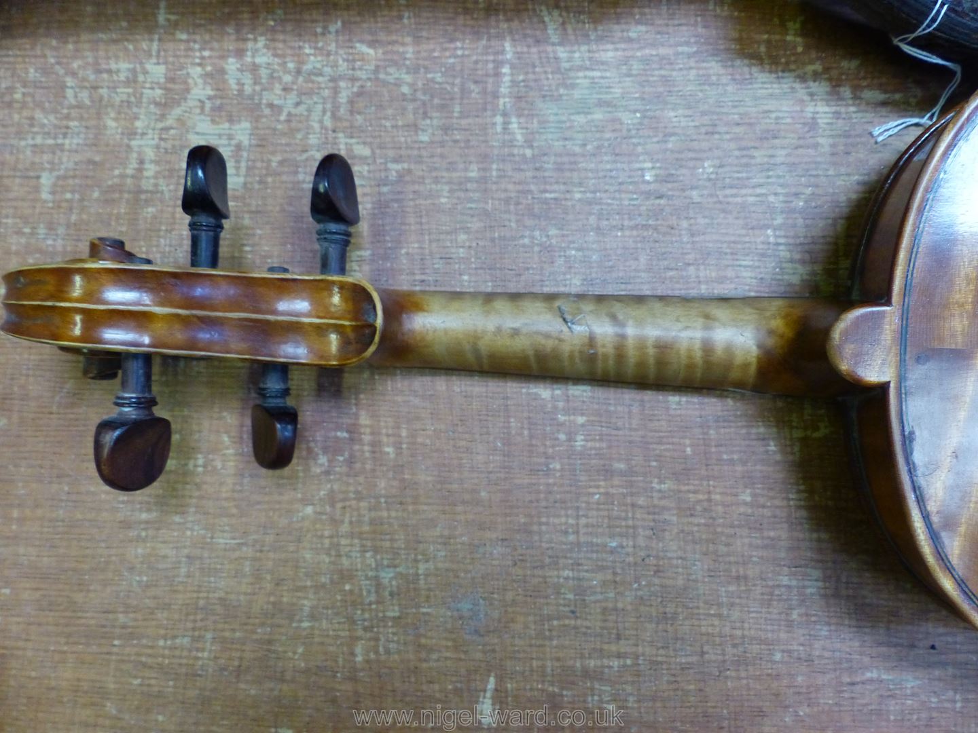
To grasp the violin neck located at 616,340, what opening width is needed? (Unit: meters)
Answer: 0.023
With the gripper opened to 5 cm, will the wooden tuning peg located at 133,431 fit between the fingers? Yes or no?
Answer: yes
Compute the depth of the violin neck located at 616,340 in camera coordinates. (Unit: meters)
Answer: 0.226
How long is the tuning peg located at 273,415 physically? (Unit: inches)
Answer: 2.1
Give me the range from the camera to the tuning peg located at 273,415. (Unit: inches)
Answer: 8.7
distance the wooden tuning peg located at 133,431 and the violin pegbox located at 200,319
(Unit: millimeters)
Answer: 35
